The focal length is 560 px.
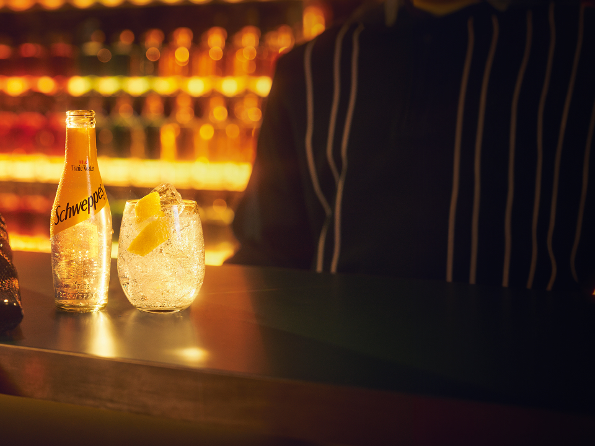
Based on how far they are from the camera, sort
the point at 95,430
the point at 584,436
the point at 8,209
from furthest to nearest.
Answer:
1. the point at 8,209
2. the point at 95,430
3. the point at 584,436

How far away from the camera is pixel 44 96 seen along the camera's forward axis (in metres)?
3.33

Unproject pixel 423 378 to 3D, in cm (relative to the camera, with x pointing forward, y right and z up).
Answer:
(42, 10, -12)

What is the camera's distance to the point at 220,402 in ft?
1.43

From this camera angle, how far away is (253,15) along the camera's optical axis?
9.49 feet

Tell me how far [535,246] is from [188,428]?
0.72 m

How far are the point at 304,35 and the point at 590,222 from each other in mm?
1941

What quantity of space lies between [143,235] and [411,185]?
64cm

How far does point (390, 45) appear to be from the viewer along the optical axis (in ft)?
3.81

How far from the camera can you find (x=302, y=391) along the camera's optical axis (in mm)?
417

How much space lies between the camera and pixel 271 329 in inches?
21.5

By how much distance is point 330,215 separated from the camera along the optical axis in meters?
1.18

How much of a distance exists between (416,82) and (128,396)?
2.84ft

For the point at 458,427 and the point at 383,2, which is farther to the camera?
the point at 383,2

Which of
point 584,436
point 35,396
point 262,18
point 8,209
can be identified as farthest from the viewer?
point 8,209

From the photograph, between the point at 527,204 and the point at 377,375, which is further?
the point at 527,204

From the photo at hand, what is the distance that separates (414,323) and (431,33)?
0.76m

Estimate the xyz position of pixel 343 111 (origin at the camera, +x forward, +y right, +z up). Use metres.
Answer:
(1.18, 0.10, 0.24)

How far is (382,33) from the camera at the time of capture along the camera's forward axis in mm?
1177

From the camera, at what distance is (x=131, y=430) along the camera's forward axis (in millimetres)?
637

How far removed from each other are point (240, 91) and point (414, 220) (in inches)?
76.9

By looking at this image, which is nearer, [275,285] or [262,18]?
[275,285]

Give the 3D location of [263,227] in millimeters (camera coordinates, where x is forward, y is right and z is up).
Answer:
(1191, -71, -8)
